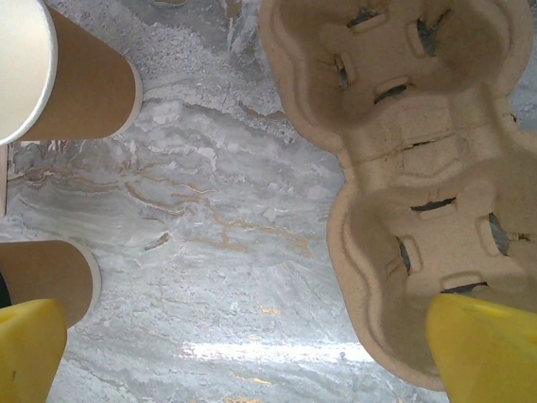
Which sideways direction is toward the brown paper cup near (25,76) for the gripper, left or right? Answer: Left.
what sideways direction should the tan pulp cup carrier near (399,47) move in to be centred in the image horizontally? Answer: Left.
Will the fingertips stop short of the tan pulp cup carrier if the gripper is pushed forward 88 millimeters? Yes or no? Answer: Yes.
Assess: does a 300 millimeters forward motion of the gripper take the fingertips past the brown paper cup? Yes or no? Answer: Yes.
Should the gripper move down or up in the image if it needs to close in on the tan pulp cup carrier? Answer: Up.
